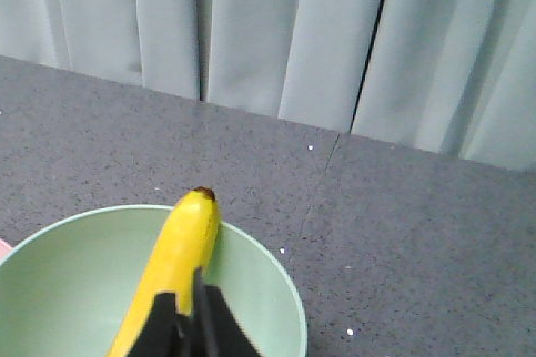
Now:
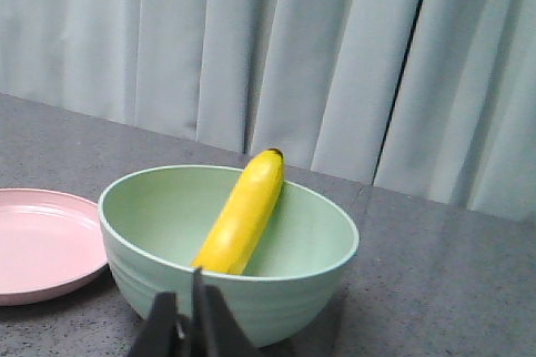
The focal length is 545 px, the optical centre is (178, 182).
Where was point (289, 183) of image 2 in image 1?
[225, 225]
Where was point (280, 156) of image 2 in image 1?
[211, 200]
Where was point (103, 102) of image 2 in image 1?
[30, 42]
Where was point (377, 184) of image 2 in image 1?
[356, 131]
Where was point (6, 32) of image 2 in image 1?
out of view
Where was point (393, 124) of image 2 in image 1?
[373, 61]
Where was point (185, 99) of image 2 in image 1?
[124, 37]
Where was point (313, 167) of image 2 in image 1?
[281, 114]
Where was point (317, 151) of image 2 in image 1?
[285, 93]
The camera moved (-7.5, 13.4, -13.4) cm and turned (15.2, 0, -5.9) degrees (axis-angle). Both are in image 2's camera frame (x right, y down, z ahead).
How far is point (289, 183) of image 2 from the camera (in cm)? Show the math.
In image 1: (225, 225)
Lens distortion: small
Corrected for the turn = (225, 225) rotated by (-15.2, 0, 5.9) degrees = (215, 382)
Shift in y = 382 - 183 = 199 px
Pixels from centre = 382 - 182 = 200 px
Depth = (focal length · move down - pixels from centre · move ahead) / shift = (545 · 13.4 - 200 · (-13.4)) / 199 = (7303 - (-2680)) / 199 = 9983 / 199 = 50.2 cm
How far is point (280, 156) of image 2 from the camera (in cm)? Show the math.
In image 1: (211, 200)
Lens distortion: small
Corrected for the turn = (211, 200) rotated by (-15.2, 0, 5.9) degrees = (203, 353)
Shift in y = 353 - 156 = 197 px
Pixels from centre = 353 - 182 = 171 px
Depth = (focal length · move down - pixels from centre · move ahead) / shift = (545 · 13.4 - 171 · (-13.4)) / 197 = (7303 - (-2291.4)) / 197 = 9594.4 / 197 = 48.7 cm
